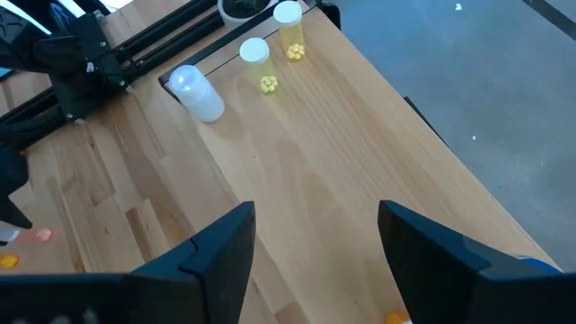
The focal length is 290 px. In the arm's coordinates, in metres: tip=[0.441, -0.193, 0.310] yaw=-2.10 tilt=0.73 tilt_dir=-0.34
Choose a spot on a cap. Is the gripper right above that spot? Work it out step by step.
Cap: pixel (255, 49)
Where the gripper would land: (335, 246)
Gap right in the picture ≈ -0.063 m
Gap up in the picture ≈ 0.165 m
Picture right, in the arm's axes = (cos(yaw), sin(yaw)) = (cos(-2.10), sin(-2.10)) = (-0.505, -0.863)
Picture up, in the arm's axes = (-sin(yaw), cos(yaw)) = (0.863, -0.505)
Move = gap right · picture right + gap up · picture up = -0.063 · (-0.505, -0.863) + 0.165 · (0.863, -0.505) = (0.174, -0.029) m
Goal = tip + move = (0.441, -0.193) + (0.174, -0.029) = (0.615, -0.222) m
Distance to move = √(0.174² + (-0.029)²) = 0.176 m
Lined up (within 0.02 m)? 0.176 ≥ 0.02, so no
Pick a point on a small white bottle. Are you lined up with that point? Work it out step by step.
Small white bottle: pixel (193, 89)
Where the gripper would land: (335, 246)
Gap right in the picture ≈ -0.123 m
Gap up in the picture ≈ 0.135 m
Picture right, in the arm's axes = (cos(yaw), sin(yaw)) = (cos(-2.10), sin(-2.10)) = (-0.505, -0.863)
Picture up, in the arm's axes = (-sin(yaw), cos(yaw)) = (0.863, -0.505)
Move = gap right · picture right + gap up · picture up = -0.123 · (-0.505, -0.863) + 0.135 · (0.863, -0.505) = (0.179, 0.038) m
Goal = tip + move = (0.441, -0.193) + (0.179, 0.038) = (0.620, -0.155) m
Distance to move = √(0.179² + 0.038²) = 0.183 m
Lined up (within 0.02 m)? 0.183 ≥ 0.02, so no
